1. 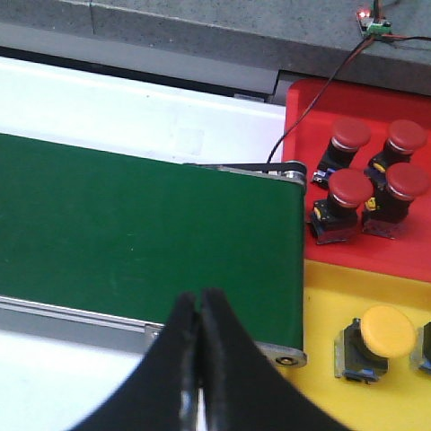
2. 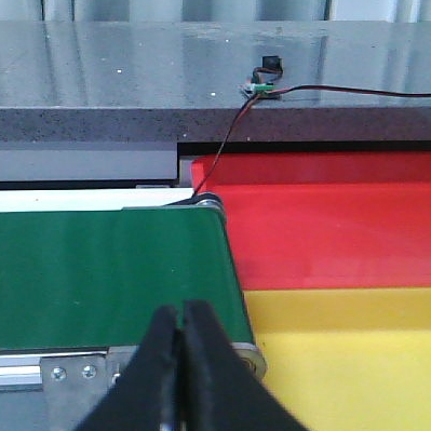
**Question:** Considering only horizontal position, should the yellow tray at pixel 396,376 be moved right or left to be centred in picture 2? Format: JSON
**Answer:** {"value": "left"}

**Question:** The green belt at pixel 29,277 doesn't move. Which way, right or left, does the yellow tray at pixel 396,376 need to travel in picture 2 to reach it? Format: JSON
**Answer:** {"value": "left"}

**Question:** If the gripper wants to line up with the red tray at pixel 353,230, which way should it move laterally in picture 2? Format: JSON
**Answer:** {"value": "right"}

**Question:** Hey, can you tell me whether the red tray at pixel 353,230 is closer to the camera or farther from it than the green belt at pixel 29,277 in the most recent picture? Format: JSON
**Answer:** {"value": "farther"}

